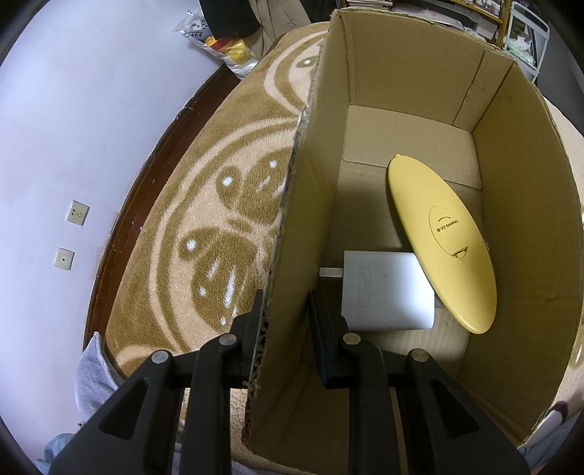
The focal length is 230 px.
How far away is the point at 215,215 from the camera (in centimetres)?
22.3

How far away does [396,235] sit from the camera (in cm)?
15.6

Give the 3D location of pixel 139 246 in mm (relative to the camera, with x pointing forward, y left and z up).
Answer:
(247, 193, -10)

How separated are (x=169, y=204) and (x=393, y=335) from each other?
271mm

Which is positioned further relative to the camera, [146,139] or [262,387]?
[146,139]

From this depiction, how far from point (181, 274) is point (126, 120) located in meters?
0.865

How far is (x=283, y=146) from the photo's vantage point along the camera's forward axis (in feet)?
0.733

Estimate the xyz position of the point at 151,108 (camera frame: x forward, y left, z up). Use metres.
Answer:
(0.715, 0.588, 0.558)

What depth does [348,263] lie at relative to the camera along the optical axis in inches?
5.43

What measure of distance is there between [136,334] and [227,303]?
0.478 ft

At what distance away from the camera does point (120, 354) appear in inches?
8.51

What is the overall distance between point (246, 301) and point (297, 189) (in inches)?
5.74

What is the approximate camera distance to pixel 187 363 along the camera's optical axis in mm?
66

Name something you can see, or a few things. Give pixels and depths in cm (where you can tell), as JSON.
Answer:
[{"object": "cardboard box", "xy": [303, 227], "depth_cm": 8.6}, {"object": "white charger block", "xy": [387, 292], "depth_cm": 12.6}, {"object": "white wall", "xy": [73, 128]}, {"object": "yellow oval case", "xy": [442, 241], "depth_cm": 12.0}]

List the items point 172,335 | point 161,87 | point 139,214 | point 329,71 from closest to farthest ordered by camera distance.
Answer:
point 329,71 < point 172,335 < point 161,87 < point 139,214

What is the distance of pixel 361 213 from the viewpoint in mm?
167

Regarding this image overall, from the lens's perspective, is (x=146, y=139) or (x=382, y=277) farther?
(x=146, y=139)

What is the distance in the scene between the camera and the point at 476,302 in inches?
3.87
